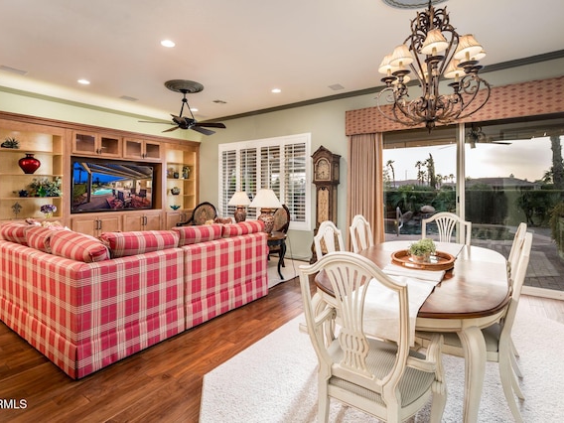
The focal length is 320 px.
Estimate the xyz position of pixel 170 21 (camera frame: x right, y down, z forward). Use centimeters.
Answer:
(-107, -181, 300)

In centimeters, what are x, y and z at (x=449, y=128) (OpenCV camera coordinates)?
(233, -116, 449)

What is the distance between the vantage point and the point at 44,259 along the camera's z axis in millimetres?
2395

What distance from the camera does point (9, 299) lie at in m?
2.88

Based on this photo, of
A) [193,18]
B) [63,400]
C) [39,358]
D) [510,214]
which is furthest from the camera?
[510,214]

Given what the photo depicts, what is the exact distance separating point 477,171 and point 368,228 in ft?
6.96

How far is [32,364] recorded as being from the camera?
2308 millimetres

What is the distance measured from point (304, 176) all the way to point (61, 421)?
186 inches

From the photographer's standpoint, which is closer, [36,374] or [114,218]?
[36,374]

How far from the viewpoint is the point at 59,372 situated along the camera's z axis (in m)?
2.21

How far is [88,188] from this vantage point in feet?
18.4

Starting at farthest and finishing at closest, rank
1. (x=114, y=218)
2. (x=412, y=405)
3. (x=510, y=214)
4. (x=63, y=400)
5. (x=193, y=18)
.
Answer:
1. (x=114, y=218)
2. (x=510, y=214)
3. (x=193, y=18)
4. (x=63, y=400)
5. (x=412, y=405)

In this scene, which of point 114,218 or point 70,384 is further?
point 114,218

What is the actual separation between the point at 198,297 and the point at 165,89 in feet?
11.9

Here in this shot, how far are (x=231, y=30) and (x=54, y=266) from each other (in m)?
2.68

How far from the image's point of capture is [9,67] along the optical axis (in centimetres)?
409

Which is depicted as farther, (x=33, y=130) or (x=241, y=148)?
(x=241, y=148)

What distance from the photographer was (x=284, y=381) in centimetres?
215

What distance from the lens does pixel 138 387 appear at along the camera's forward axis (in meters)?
2.07

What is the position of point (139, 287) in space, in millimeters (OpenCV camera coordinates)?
(-1139, 606, 2501)

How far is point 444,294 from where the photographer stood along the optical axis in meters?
1.70

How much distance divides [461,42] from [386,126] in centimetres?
261

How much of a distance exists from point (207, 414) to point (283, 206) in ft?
13.3
